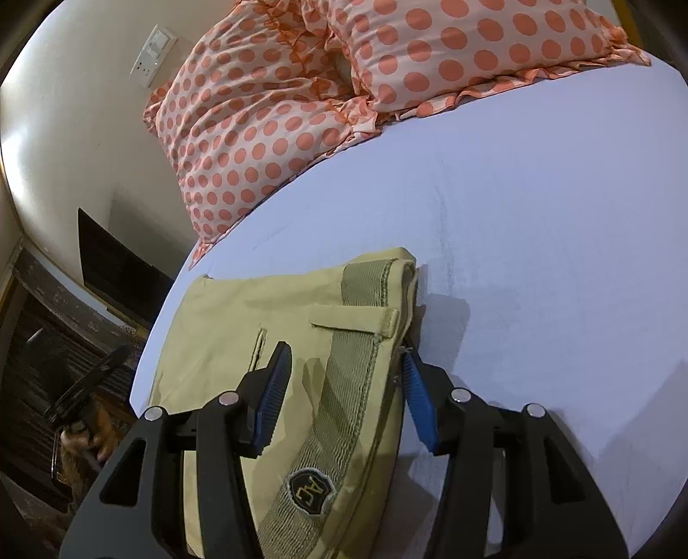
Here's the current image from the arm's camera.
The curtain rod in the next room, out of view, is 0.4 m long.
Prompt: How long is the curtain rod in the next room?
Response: The curtain rod is 0.4 m long.

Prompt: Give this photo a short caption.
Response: Gripper over a bed

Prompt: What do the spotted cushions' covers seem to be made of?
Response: They seem to be made of fabric.

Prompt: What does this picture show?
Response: Two dark gripper fingers reach toward a folded khaki garment on a pale bed sheet, with polka-dot pillows behind it.

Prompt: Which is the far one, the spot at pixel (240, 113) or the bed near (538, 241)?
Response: spot at pixel (240, 113)

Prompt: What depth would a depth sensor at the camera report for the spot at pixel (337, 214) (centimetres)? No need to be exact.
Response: 24

